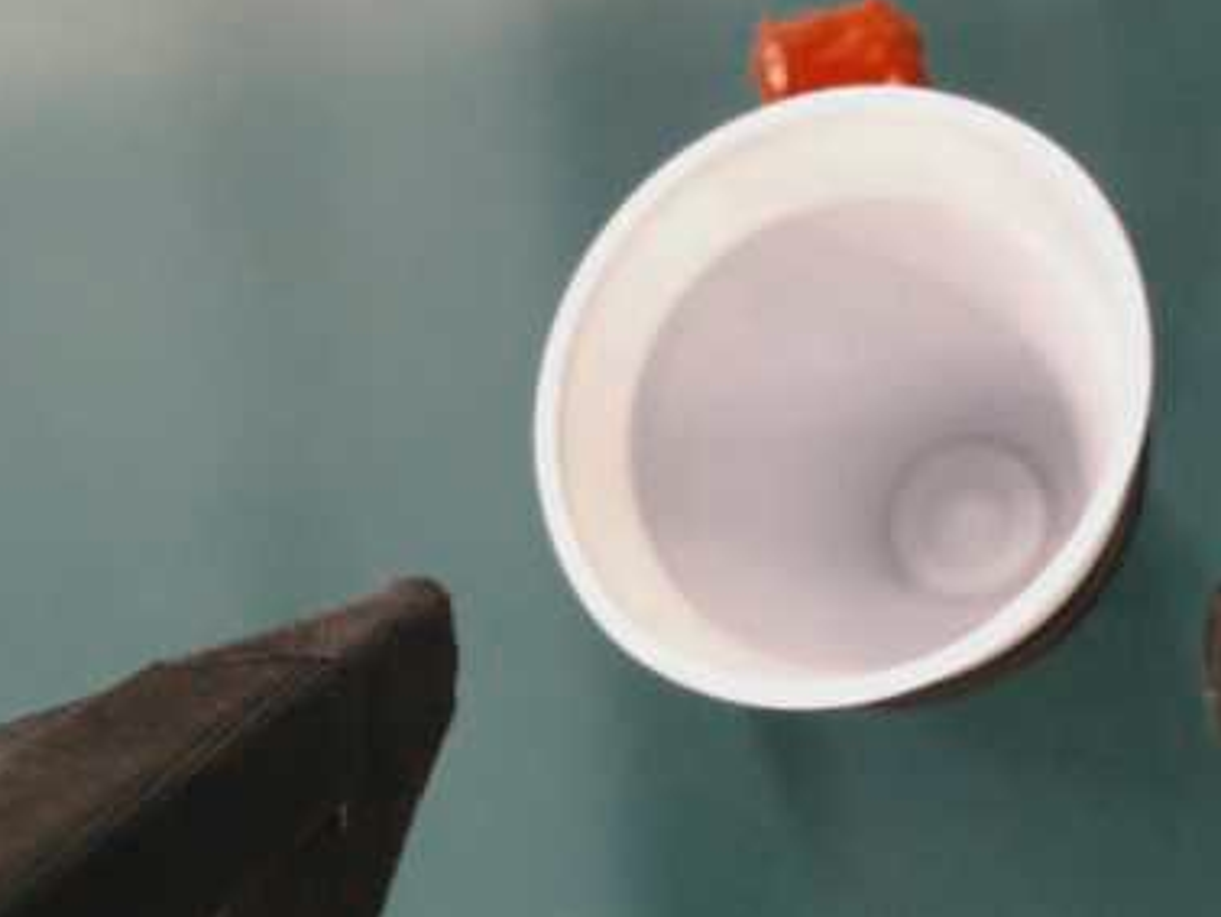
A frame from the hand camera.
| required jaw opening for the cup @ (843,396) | 7.4 cm |
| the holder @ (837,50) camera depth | 26.8 cm |
